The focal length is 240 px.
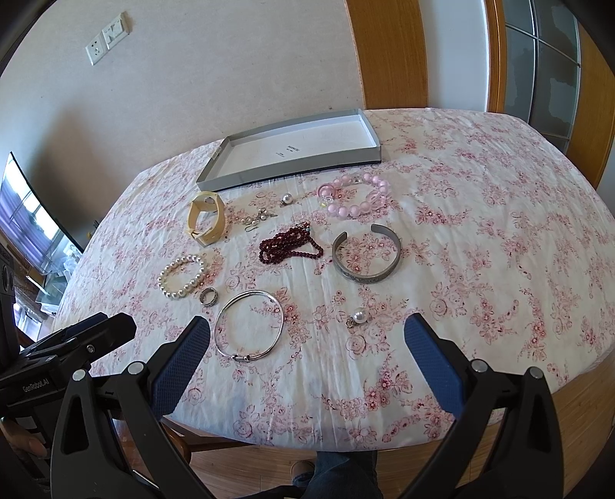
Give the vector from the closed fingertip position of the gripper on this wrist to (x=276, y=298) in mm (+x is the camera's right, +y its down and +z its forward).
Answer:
(-29, 10, 90)

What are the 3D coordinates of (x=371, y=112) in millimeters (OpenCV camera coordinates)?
(146, -311, 459)

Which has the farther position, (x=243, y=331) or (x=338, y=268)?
(x=338, y=268)

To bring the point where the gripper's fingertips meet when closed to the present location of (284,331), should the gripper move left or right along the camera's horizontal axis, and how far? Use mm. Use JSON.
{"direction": "left", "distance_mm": 20}

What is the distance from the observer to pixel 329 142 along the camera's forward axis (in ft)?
1.27

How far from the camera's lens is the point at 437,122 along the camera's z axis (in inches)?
15.17

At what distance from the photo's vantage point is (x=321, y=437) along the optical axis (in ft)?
0.43

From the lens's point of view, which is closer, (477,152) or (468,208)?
(468,208)

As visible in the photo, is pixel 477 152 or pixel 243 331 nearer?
pixel 243 331

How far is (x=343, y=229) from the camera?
0.25 metres

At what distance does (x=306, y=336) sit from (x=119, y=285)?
311 millimetres

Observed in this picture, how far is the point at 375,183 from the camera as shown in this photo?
29.0 centimetres

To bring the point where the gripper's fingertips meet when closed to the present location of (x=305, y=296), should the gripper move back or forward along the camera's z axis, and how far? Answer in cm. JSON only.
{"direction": "forward", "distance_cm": 8.4}

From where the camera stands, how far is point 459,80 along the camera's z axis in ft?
1.26

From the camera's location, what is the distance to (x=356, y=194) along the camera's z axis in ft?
0.94

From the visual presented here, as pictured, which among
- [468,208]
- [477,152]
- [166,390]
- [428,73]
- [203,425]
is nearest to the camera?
[166,390]

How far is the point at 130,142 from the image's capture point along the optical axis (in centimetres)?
53.9

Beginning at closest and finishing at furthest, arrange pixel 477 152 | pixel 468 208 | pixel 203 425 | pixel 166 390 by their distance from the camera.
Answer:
pixel 166 390, pixel 203 425, pixel 468 208, pixel 477 152

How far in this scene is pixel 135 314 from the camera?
0.793ft

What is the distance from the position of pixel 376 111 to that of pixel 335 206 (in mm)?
353

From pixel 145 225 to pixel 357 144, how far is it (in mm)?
412

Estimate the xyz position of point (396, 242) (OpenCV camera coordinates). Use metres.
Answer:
(0.088, -0.007, 0.220)

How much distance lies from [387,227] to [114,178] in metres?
0.93

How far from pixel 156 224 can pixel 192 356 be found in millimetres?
359

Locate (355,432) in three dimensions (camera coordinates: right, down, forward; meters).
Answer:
(0.035, 0.132, 0.130)

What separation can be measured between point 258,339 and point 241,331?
2.0 centimetres

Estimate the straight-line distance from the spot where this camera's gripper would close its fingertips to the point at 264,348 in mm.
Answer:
86
